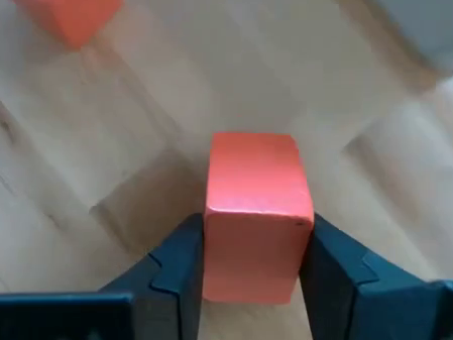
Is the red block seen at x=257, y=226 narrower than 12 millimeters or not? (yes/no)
no
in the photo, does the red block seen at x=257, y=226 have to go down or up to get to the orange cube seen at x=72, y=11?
up
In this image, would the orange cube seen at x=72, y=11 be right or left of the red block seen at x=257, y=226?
left
